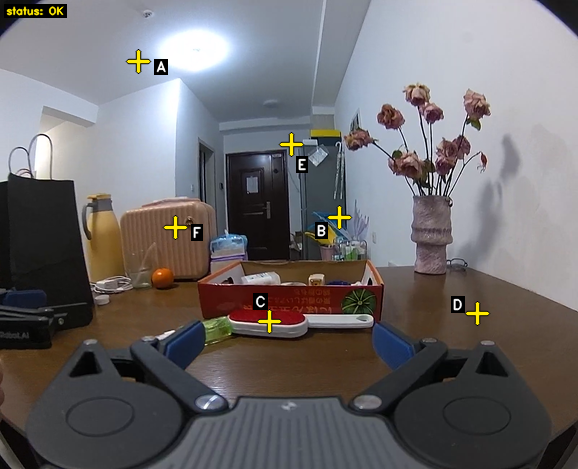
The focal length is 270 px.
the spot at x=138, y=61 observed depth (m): 1.90
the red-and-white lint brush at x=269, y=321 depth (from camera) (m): 0.40
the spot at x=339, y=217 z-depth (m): 3.02
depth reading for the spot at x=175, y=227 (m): 0.73
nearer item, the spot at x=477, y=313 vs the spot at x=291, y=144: spot at x=477, y=313
